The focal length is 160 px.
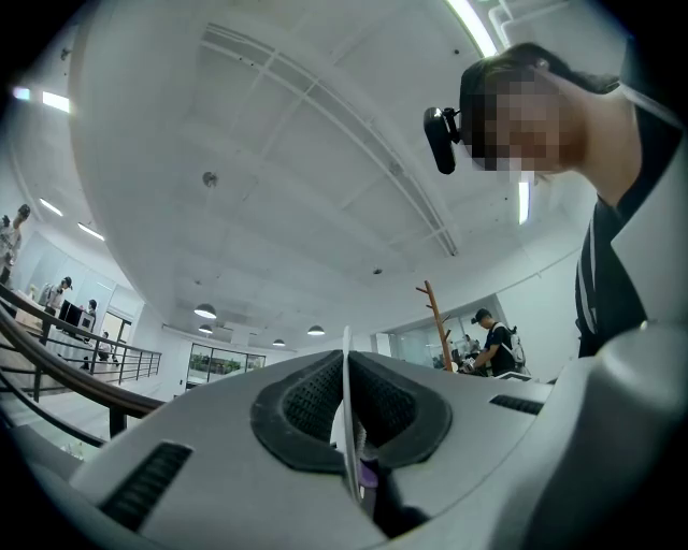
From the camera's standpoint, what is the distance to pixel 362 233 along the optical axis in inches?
128.85

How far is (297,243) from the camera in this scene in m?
3.43

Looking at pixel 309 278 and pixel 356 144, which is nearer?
pixel 356 144

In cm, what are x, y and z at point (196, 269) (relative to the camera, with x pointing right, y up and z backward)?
(-411.0, 5.4, -358.7)

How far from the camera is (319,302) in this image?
5741mm

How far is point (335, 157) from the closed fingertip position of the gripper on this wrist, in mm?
2563

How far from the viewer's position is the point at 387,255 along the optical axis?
154.33 inches

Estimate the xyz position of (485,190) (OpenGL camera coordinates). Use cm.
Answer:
(260.2, 148.9, -225.1)

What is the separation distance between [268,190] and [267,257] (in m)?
1.76

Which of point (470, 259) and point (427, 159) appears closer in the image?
point (427, 159)

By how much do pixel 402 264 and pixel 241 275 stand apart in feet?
14.56

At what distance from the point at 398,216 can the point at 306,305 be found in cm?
439.5

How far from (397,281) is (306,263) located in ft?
8.69

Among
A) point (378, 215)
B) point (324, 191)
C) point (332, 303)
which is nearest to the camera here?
point (324, 191)

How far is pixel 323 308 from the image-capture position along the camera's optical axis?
610.6cm

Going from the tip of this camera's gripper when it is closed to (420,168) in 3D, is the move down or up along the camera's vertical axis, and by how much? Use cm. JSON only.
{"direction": "up", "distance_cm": 150.9}

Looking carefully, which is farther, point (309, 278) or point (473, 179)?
point (309, 278)

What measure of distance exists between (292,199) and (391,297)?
3724 mm

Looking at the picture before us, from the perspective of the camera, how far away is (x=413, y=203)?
242.2cm

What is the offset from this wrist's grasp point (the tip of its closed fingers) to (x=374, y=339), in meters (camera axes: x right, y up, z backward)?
(0.995, -2.237, -4.980)

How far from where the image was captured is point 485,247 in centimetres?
316.2

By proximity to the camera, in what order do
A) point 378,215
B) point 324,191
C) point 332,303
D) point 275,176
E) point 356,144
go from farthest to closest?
point 332,303, point 378,215, point 324,191, point 275,176, point 356,144

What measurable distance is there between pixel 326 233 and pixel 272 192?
51.12 inches

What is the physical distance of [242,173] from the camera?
2.04 metres

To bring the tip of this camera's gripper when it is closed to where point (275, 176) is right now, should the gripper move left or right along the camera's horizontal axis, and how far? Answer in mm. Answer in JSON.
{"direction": "left", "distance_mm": 1056}

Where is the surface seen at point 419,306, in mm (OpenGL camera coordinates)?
(2012, -954, -4052)

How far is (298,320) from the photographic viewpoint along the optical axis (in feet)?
21.19
